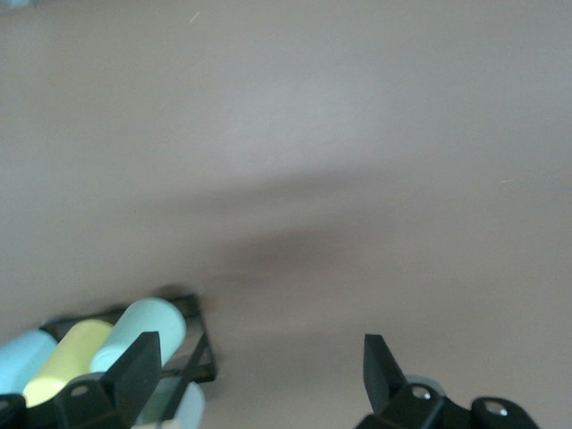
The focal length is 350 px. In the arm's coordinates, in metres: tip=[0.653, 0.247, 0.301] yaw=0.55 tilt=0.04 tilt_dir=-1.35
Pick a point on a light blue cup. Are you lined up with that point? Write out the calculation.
Light blue cup: at (149, 315)
Spot straight below the gripper: (280, 225)
Offset right in the image ≈ -0.140 m
Offset up in the image ≈ -0.077 m
Image right, in the arm's axes = (cos(yaw), sin(yaw)) = (cos(0.55), sin(0.55)) = (0.853, 0.523)
Image up, in the arm's axes = (-sin(yaw), cos(yaw)) = (-0.523, 0.853)
Move = offset right * image right + offset up * image up = -0.140 * (0.853, 0.523) + (-0.077) * (-0.523, 0.853) = (-0.079, -0.139) m
Goal = tip + move = (0.653, 0.247) + (-0.079, -0.139) = (0.574, 0.108) m
Length of the move = sqrt((-0.079)^2 + (-0.139)^2) = 0.160 m
Lined up (within 0.02 m)? 0.160 >= 0.02, so no
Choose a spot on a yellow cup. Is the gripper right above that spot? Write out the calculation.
Yellow cup: at (68, 362)
Spot straight below the gripper: (280, 225)
Offset right in the image ≈ -0.209 m
Offset up in the image ≈ -0.110 m
Image right, in the arm's axes = (cos(yaw), sin(yaw)) = (cos(0.55), sin(0.55)) = (0.853, 0.523)
Image up, in the arm's axes = (-sin(yaw), cos(yaw)) = (-0.523, 0.853)
Move = offset right * image right + offset up * image up = -0.209 * (0.853, 0.523) + (-0.110) * (-0.523, 0.853) = (-0.121, -0.203) m
Goal = tip + move = (0.653, 0.247) + (-0.121, -0.203) = (0.532, 0.044) m
Length of the move = sqrt((-0.121)^2 + (-0.203)^2) = 0.236 m
Lined up (within 0.02 m)? 0.236 >= 0.02, so no
